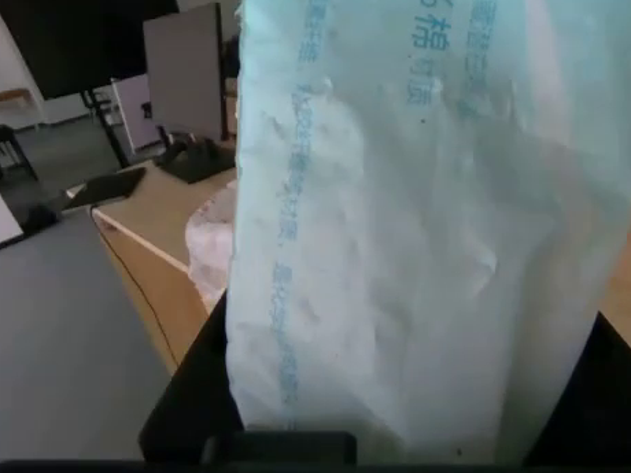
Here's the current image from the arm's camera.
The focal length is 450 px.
I need to know if the point at column 163, row 52 is closer than 700mm to the camera. (yes/no) No
I need to know if the point at column 107, row 211 is closer than 780mm to the camera. (yes/no) No
I need to know if the point at column 158, row 84 is closer than 2600mm to the camera. (yes/no) Yes
I need to know if the point at column 179, row 48 is closer than 600mm to the camera. (yes/no) No
I need to know if the point at column 195, row 102 is closer than 3000mm to the camera. (yes/no) Yes
I need to know if the point at column 206, row 70 is closer than 600mm to the camera. (yes/no) No
